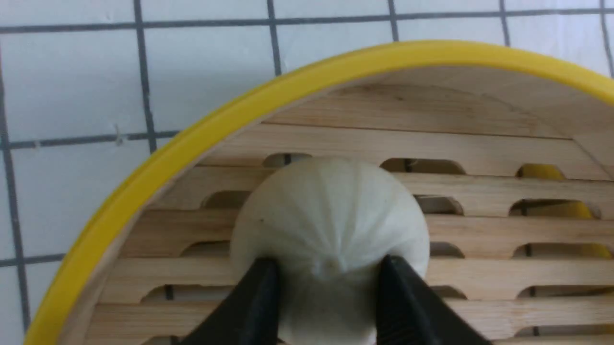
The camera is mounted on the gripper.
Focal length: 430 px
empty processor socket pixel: Not visible.
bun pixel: column 330, row 211
